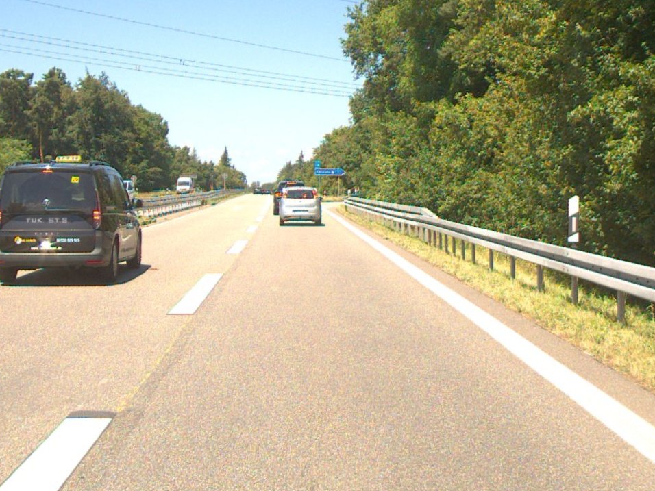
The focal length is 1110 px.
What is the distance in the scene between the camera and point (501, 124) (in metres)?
34.1

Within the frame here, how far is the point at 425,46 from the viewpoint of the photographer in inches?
1933

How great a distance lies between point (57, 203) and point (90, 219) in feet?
1.59

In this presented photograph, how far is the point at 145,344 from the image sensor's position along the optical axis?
11079 mm

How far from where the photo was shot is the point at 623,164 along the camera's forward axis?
1247 centimetres

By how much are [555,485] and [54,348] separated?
20.7ft

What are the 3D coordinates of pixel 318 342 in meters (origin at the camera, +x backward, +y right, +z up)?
(-11.33, -0.09, -0.94)

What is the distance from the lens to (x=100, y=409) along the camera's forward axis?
25.5ft

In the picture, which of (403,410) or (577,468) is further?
(403,410)

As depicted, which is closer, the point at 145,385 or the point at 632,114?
the point at 145,385

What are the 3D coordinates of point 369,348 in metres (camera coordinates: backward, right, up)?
(-10.86, 0.41, -0.96)

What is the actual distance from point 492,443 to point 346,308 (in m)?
7.79

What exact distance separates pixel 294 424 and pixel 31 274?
8.53 meters

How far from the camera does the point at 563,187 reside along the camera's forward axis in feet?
64.8

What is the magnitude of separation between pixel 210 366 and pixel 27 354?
1972 mm

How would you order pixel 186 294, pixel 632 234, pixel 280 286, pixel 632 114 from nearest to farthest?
1. pixel 632 114
2. pixel 632 234
3. pixel 186 294
4. pixel 280 286

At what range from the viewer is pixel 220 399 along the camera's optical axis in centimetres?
822

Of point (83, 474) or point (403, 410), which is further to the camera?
point (403, 410)

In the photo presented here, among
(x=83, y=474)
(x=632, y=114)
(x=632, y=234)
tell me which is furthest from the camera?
(x=632, y=234)

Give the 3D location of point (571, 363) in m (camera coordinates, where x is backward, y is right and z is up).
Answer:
(-10.14, 2.22, -1.02)

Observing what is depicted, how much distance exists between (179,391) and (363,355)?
2.54 m

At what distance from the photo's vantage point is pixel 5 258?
49.5 feet

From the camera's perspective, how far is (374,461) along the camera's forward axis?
6.40m
